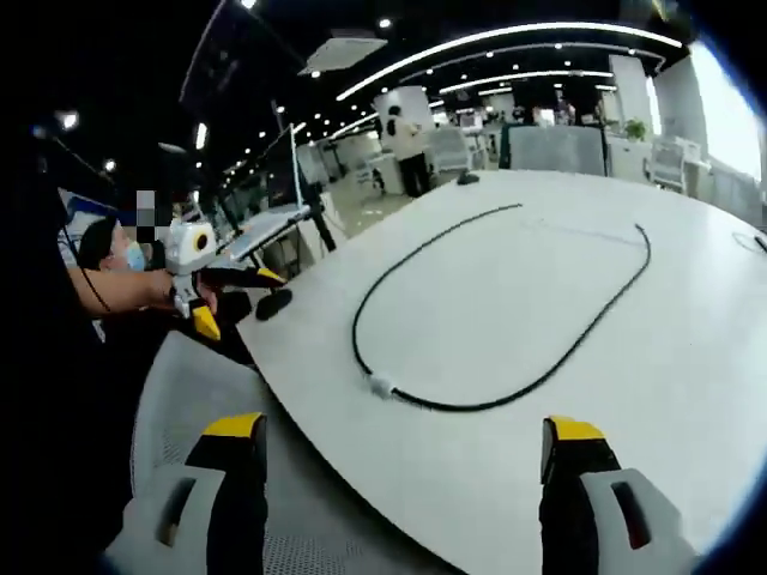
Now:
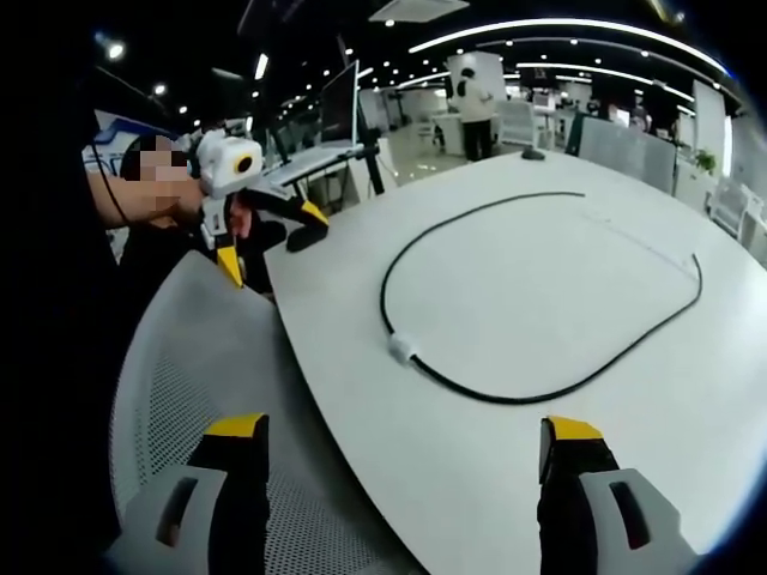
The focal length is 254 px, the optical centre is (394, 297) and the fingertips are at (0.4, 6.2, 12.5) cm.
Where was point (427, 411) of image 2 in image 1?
[411, 431]
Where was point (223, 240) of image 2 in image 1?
[197, 303]
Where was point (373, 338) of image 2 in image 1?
[353, 382]
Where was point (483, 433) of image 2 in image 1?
[466, 440]
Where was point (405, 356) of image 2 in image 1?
[386, 391]
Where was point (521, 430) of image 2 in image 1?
[504, 429]
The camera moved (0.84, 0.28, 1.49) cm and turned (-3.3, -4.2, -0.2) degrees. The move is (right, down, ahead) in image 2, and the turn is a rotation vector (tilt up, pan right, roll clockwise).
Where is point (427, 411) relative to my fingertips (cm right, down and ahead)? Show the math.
Same point in image 1: (411, 431)
Lens distortion: small
Without the rotation = (411, 431) rotated by (3.3, 4.2, 0.2) degrees = (429, 414)
Shift in y = 414 - 411 = 3 px, too small to triangulate
Depth by eye ~ 21.1 cm
Right of the camera ~ 2.9 cm
Down from the camera ~ 10.2 cm
From the fingertips = (right, down, depth) - fingertips = (2.9, 10.2, 21.1) - (0.4, 6.2, 12.5) = (2.5, 4.0, 8.6) cm
Would the fingertips close on that exact spot? no
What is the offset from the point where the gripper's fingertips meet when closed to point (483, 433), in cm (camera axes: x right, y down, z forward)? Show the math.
Same point in image 1: (466, 440)
Lens distortion: too large to triangulate
Depth by eye ~ 18.3 cm
Right of the camera ~ 7.5 cm
Down from the camera ~ 11.4 cm
From the fingertips = (right, down, depth) - fingertips = (7.5, 11.4, 18.3) - (0.4, 6.2, 12.5) = (7.1, 5.2, 5.8) cm
Would the fingertips close on that exact spot? no
